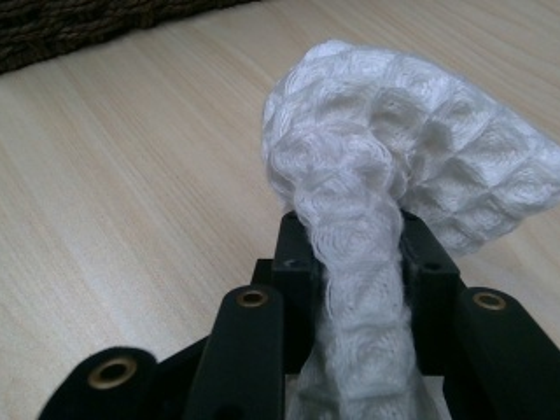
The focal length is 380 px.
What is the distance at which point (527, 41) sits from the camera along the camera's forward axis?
0.701ft

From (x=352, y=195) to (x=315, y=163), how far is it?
1.1cm

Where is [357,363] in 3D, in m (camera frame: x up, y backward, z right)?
(-0.028, -0.068, 0.014)

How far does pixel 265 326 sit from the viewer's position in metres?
0.063

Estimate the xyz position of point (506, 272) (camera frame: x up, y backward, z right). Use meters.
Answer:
(-0.025, -0.147, 0.092)

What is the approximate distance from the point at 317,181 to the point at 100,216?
11.8 centimetres

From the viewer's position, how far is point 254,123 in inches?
7.41

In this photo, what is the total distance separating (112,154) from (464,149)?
154 millimetres

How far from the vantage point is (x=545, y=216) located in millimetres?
158

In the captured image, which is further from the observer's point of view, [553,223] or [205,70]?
[205,70]

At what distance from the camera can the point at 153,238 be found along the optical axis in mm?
161

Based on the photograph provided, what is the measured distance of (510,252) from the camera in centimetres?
15.1

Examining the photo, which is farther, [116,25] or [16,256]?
[116,25]

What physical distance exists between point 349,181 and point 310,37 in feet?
0.537

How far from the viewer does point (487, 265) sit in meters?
0.149

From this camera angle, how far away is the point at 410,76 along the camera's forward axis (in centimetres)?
8.4

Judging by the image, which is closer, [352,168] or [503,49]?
[352,168]

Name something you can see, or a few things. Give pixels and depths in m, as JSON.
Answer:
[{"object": "white waffle cloth", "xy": [396, 165], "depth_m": 0.088}]
